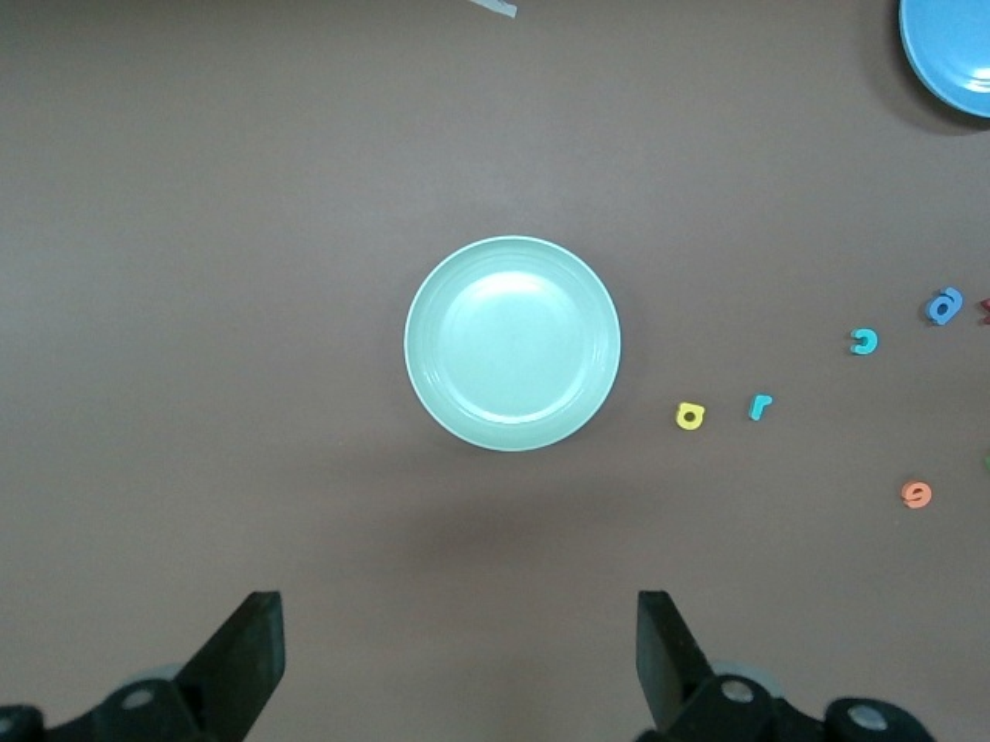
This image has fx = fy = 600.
Gripper-to-green plate near column 514, row 343 alignment offset, please. Reply in plain English. Move 0.023 m to the right and 0.059 m up.
How far should the end effector advance along its axis to be level with the green plate near column 514, row 343? Reply in plain English. It's 0.407 m.
